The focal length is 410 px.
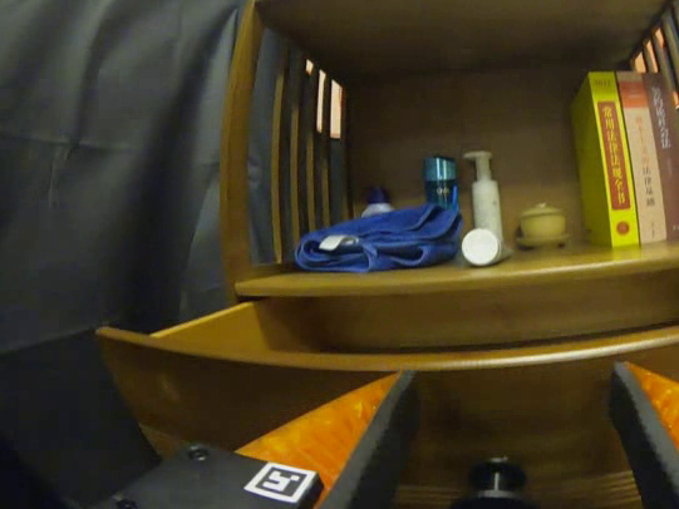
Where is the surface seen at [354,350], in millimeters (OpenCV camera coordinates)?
(13, 140, 523)

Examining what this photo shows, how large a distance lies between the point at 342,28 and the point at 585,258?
0.501 metres

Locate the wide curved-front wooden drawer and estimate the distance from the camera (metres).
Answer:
(513, 375), 0.149 metres

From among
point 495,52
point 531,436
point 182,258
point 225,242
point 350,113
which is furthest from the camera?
point 182,258

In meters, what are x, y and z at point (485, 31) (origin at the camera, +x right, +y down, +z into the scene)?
(0.192, -0.392, 0.515)

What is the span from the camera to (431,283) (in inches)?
13.92

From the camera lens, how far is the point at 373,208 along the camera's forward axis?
69.9 centimetres

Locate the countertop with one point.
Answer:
[576, 260]

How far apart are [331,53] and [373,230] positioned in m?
0.371

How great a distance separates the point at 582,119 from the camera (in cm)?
51.3

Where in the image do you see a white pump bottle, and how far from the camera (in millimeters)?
[485,197], 619 millimeters

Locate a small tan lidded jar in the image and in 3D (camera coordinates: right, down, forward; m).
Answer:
(541, 225), at (0.297, -0.048, 0.554)

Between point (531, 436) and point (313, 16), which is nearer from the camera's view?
point (531, 436)

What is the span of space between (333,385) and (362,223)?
0.351 m

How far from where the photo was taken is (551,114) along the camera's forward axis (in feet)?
1.995

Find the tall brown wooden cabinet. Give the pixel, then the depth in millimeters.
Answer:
[501, 124], 647 millimeters

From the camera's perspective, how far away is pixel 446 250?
0.495 metres

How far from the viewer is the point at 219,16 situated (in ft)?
4.380

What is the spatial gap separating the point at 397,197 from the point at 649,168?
0.433 metres

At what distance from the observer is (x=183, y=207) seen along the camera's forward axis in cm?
116.6

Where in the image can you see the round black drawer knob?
(496, 500)

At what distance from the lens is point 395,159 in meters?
0.729

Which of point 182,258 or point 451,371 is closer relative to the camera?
point 451,371
